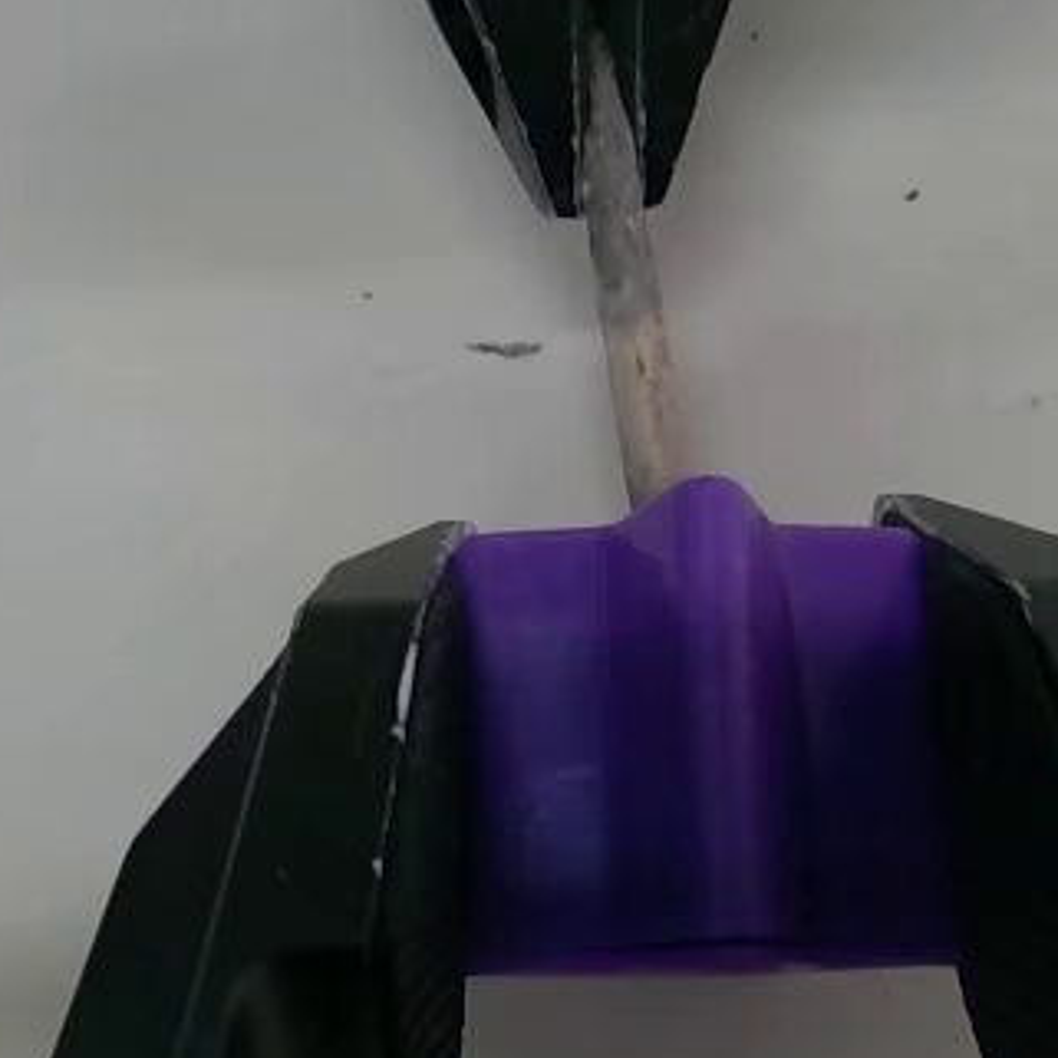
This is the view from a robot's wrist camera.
In reality, the purple block is 2.8 centimeters wide.
